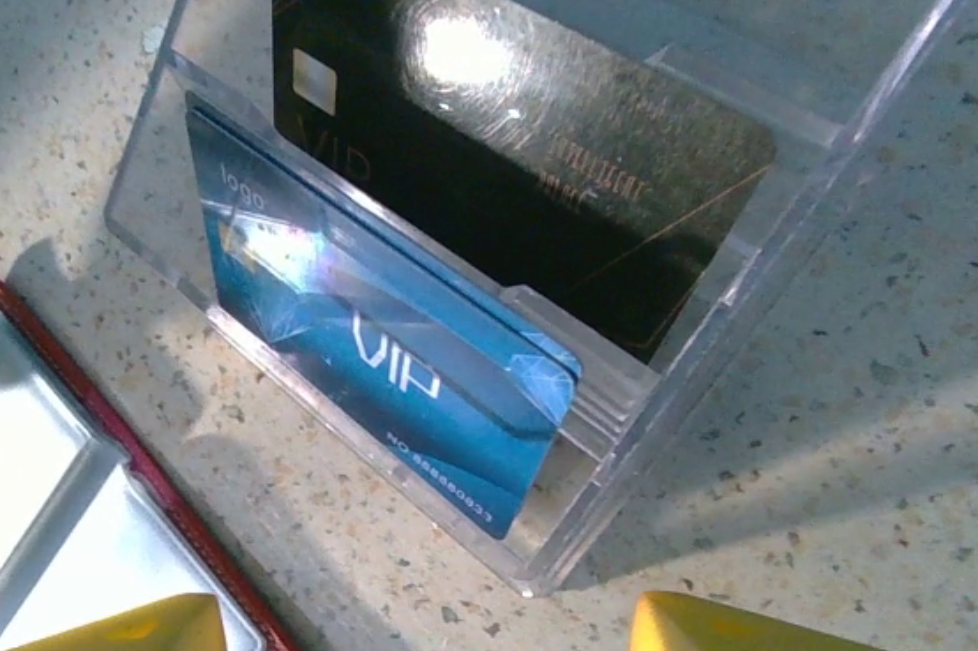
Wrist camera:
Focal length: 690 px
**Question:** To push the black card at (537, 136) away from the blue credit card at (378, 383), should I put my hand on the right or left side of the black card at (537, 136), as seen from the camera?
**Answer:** left

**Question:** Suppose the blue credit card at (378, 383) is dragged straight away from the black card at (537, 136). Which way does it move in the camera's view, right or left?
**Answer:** left

